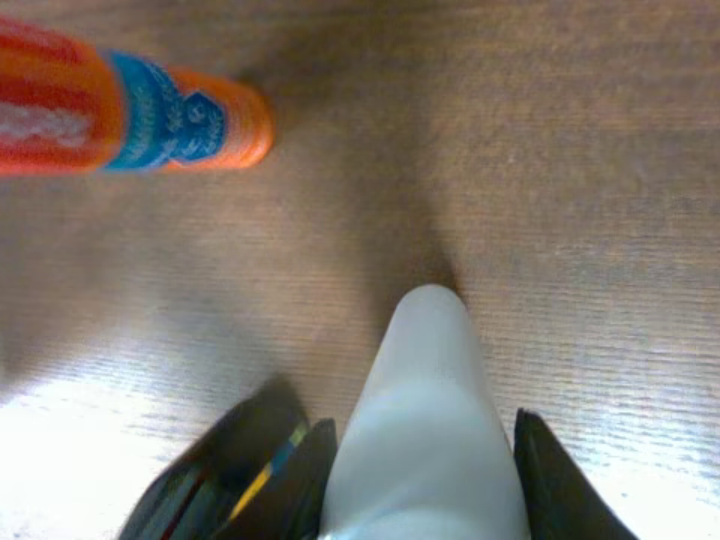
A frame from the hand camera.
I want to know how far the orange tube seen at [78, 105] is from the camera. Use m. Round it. 0.10
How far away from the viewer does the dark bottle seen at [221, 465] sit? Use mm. 153
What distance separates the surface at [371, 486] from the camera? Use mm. 72
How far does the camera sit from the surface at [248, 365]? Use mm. 195
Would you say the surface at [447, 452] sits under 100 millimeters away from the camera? yep
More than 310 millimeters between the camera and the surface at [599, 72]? nope
